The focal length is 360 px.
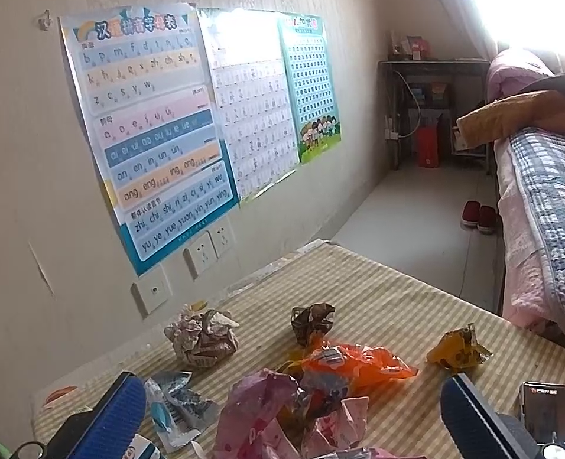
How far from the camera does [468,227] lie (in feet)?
4.907

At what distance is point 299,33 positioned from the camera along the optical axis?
49.65 inches

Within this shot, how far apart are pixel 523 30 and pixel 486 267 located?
6.088 feet

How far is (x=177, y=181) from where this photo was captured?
0.850 meters

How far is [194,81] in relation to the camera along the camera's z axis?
859mm

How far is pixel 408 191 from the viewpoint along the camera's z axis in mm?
1979

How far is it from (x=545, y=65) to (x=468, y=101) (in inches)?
25.13

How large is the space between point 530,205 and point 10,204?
3.068 feet

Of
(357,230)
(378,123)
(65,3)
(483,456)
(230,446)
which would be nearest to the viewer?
(483,456)

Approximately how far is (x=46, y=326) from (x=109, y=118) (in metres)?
0.430

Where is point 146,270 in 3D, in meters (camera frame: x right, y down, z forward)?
(-0.309, 0.087, 0.784)

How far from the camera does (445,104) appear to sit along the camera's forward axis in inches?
86.82

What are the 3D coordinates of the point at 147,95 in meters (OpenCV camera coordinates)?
(-0.302, -0.310, 0.743)

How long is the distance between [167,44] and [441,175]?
186.7 centimetres

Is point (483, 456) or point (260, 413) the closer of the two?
point (483, 456)

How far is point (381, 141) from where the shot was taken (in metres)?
2.173

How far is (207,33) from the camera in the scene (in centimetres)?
87.3

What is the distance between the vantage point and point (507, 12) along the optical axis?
178.5cm

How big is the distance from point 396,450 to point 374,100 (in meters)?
2.072

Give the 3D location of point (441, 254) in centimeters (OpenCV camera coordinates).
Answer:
(63.1, 8.9, 134.8)

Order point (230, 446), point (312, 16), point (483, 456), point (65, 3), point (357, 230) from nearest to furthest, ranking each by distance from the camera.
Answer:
point (483, 456) → point (230, 446) → point (65, 3) → point (312, 16) → point (357, 230)

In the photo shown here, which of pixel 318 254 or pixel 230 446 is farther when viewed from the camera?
pixel 318 254

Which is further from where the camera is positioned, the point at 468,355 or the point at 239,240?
the point at 239,240
